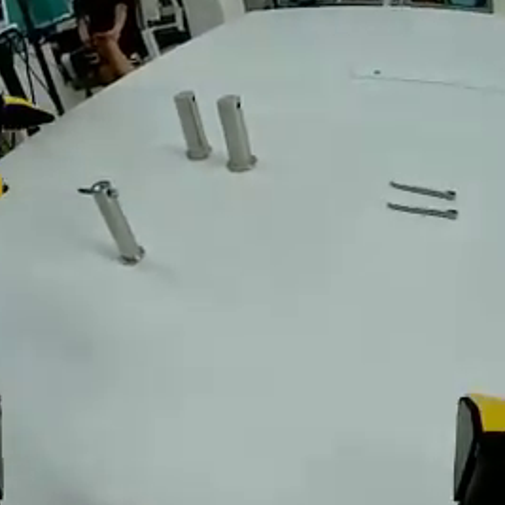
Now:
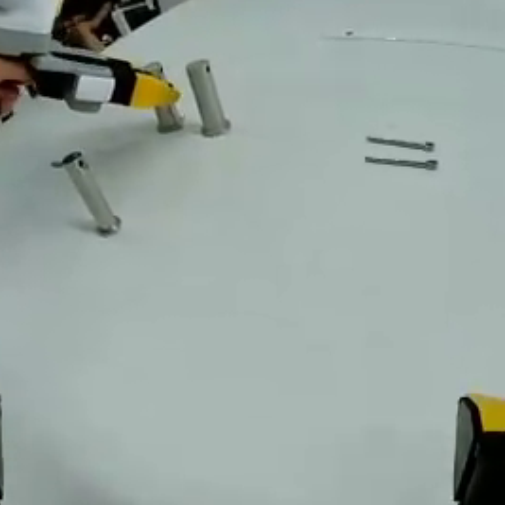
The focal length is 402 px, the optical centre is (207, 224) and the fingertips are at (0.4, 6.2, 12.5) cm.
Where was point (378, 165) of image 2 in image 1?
[399, 212]
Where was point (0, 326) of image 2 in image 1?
[14, 345]
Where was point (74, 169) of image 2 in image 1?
[102, 197]
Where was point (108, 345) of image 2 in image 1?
[123, 373]
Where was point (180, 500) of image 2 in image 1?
out of view
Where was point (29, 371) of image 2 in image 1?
[37, 391]
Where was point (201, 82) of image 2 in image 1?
[230, 117]
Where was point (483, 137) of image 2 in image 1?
[501, 183]
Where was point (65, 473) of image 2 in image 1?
[66, 487]
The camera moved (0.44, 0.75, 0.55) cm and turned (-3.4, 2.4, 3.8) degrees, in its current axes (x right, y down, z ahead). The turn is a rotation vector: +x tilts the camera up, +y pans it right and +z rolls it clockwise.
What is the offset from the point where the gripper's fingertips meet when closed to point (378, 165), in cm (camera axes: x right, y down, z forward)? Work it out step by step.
Match in image 1: (399, 212)
Lens distortion: too large to triangulate
Estimated depth ≈ 25.6 cm
Right of the camera ≈ 11.7 cm
Down from the camera ≈ -4.0 cm
Offset = (right, down, depth) − fingertips = (11.7, -4.0, 25.6) − (0.4, 6.2, 12.5) = (11.3, -10.2, 13.1) cm
Would closing now pinch that exact spot? no
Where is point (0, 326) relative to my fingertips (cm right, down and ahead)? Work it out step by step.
Match in image 1: (14, 345)
Lens distortion: too large to triangulate
Estimated depth ≈ 23.5 cm
Right of the camera ≈ -13.7 cm
Down from the camera ≈ 6.7 cm
Offset = (right, down, depth) − fingertips = (-13.7, 6.7, 23.5) − (0.4, 6.2, 12.5) = (-14.1, 0.5, 11.0) cm
Would closing now pinch that exact spot? no
